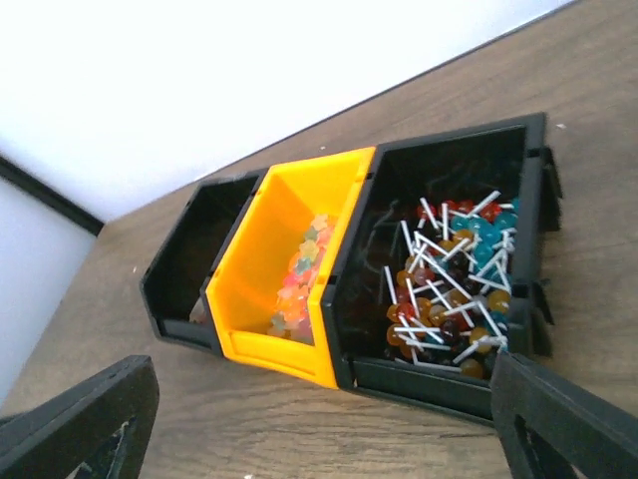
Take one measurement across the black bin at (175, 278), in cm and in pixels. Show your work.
Physical size ≈ 18.3 cm
Edge pixels: (175, 343), (214, 180)
Size in the image = √((214 - 175)² + (343 - 180)²) = 168 px
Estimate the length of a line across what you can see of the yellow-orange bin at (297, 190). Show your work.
Physical size ≈ 18.5 cm
Edge pixels: (266, 368), (299, 161)
Size in the image = √((299 - 266)² + (368 - 161)²) = 210 px
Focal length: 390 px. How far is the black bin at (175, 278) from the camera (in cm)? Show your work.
Distance = focal length · physical size / size in the image = 390 · 18.3 / 168 = 42.5 cm
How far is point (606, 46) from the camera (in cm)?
34.3
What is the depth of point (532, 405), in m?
0.077
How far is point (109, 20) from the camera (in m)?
0.500
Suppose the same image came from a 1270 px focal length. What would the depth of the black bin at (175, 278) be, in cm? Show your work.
Distance = focal length · physical size / size in the image = 1270 · 18.3 / 168 = 138.3 cm
